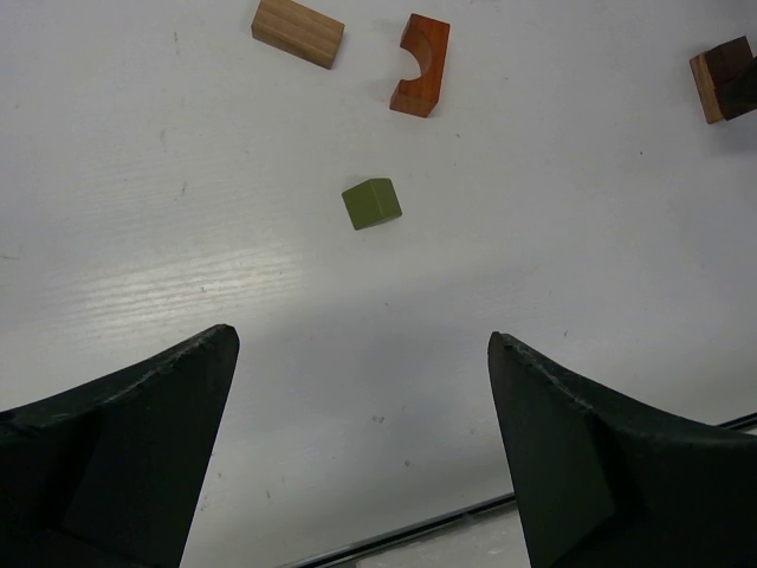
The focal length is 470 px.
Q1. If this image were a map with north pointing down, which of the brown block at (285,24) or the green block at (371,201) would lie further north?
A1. The green block.

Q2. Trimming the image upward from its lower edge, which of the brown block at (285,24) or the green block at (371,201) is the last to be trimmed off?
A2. The brown block.

